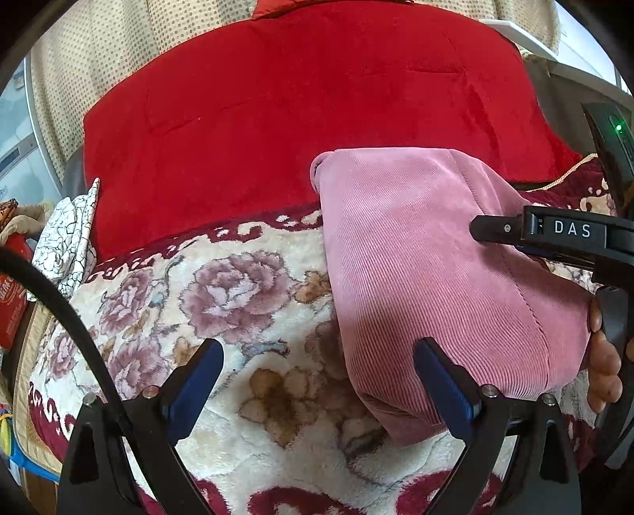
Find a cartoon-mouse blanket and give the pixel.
I can't spot any cartoon-mouse blanket.
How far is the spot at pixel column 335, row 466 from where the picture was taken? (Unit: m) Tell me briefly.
Close to 0.129m.
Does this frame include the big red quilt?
yes
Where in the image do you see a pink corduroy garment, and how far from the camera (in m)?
column 428, row 269, 0.134m
